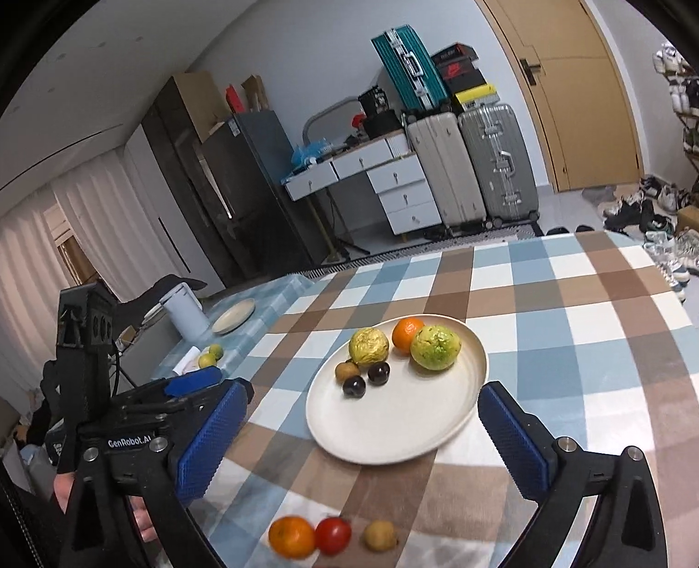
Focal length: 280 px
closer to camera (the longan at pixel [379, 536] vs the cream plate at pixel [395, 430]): the longan
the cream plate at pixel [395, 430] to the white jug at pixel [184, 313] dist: 3.6 feet
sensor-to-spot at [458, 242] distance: 5.3 feet
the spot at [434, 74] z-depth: 4.2 feet
